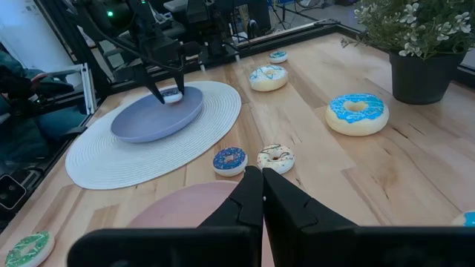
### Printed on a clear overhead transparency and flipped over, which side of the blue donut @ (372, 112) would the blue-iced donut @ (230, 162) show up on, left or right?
right

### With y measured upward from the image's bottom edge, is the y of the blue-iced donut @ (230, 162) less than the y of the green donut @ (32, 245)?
no

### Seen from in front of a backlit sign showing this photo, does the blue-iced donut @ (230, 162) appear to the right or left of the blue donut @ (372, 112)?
left

